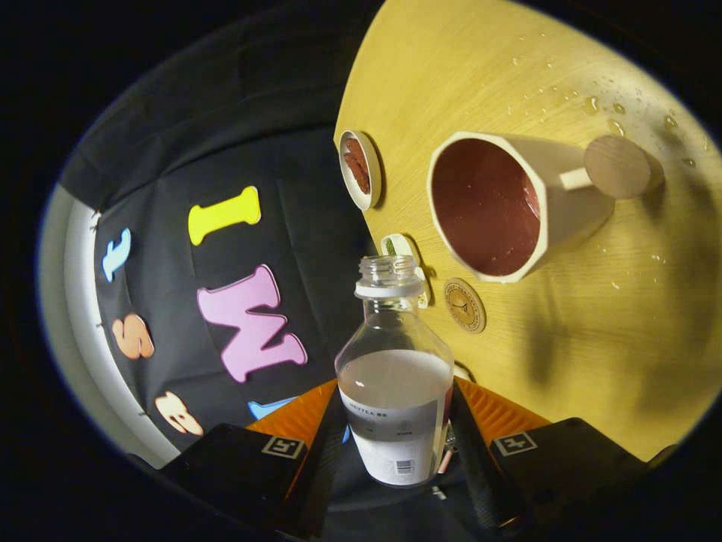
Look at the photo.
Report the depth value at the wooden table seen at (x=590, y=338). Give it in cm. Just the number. 13.8
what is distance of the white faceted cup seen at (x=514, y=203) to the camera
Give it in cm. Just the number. 15.3
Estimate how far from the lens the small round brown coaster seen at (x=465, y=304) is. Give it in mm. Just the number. 318
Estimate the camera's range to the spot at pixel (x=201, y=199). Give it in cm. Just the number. 76.5
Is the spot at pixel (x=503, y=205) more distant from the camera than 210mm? No
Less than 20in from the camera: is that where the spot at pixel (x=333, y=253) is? No
